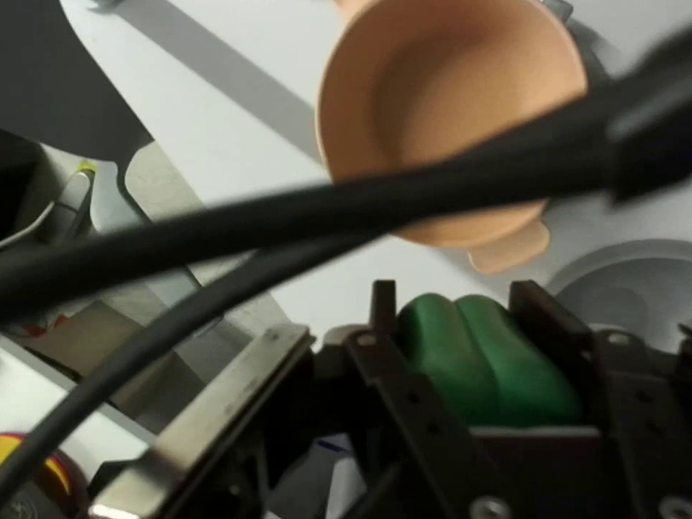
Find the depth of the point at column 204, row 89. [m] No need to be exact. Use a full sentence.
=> The range from the camera to the point at column 204, row 89 is 0.33 m.
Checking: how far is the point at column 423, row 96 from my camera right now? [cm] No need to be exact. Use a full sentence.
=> The range from the camera to the point at column 423, row 96 is 29 cm.
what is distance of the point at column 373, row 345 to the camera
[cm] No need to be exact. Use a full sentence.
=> Seen from the camera, the point at column 373, row 345 lies at a depth of 12 cm.
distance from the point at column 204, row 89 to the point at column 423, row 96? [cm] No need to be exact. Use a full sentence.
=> A straight line from the point at column 204, row 89 to the point at column 423, row 96 would be 14 cm long.
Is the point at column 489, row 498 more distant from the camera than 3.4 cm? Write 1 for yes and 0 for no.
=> 1
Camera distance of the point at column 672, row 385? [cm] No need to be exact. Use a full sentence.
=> Measured from the camera, the point at column 672, row 385 is 11 cm away.
